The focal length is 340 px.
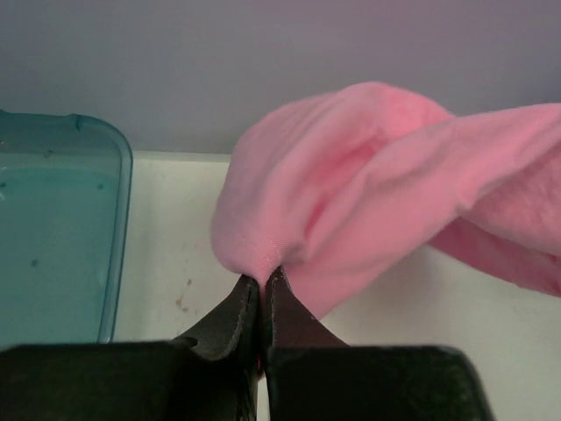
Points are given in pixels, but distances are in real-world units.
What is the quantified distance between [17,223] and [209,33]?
36.7cm

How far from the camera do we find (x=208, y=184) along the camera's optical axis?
1.821 feet

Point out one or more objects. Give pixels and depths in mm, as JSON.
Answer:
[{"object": "tub", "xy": [53, 237], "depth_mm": 466}]

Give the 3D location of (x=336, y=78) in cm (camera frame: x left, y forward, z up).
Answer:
(-6.7, 46.0, 18.2)

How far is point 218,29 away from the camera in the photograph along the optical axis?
381mm

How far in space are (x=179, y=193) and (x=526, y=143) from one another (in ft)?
1.501

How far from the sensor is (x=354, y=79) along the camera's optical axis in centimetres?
46.3

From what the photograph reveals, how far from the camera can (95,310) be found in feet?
1.434

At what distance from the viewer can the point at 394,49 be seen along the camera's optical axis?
42.7 centimetres

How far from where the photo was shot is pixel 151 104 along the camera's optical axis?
46.9cm

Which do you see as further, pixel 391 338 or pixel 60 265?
pixel 391 338

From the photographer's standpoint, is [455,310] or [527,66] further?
[455,310]

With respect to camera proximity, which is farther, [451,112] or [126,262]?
[451,112]

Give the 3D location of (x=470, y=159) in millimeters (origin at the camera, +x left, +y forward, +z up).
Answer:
(-113, 209, 33)

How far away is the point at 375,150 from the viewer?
0.199 metres

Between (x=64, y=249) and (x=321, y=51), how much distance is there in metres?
0.429

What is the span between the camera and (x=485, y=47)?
436 mm

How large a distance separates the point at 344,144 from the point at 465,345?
1.591ft
